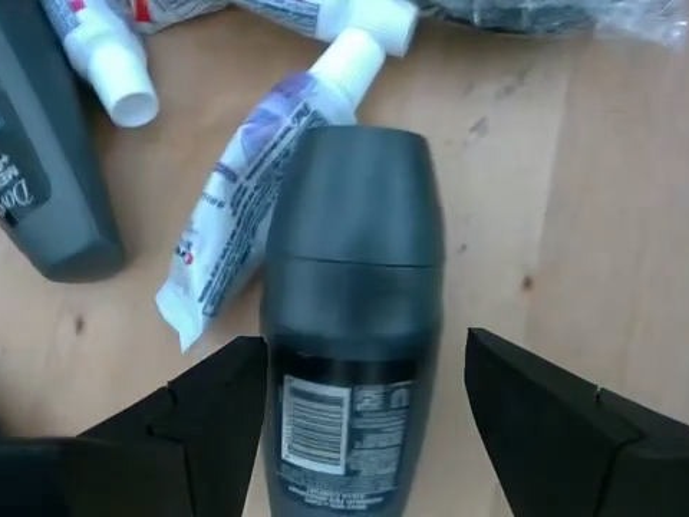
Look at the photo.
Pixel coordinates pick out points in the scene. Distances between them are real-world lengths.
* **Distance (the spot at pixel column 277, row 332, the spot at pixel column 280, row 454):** 1.2 inches
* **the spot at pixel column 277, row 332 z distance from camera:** 4.0 inches
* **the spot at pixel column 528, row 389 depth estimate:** 3.1 inches
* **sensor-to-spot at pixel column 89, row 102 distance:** 5.9 inches
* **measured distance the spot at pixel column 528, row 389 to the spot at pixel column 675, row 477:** 1.1 inches
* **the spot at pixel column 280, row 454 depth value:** 4.2 inches
